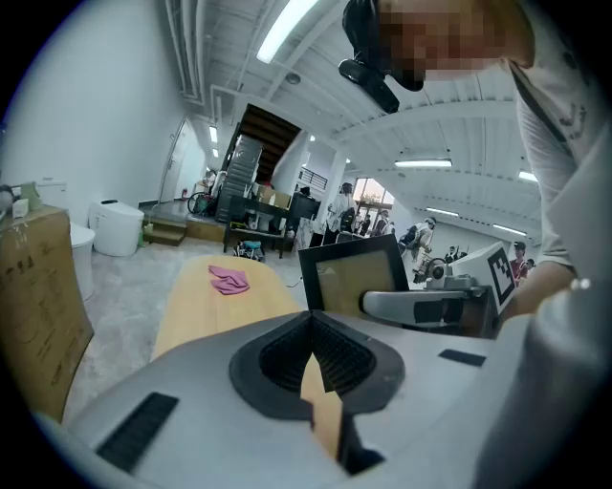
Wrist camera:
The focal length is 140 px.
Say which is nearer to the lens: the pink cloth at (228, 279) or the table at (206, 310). the table
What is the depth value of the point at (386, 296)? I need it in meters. 0.11 meters
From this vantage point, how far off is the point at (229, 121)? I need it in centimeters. 271 centimeters
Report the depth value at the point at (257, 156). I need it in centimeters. 240 centimeters
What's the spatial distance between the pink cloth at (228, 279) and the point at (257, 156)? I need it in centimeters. 262 centimeters
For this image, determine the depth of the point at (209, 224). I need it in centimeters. 210 centimeters
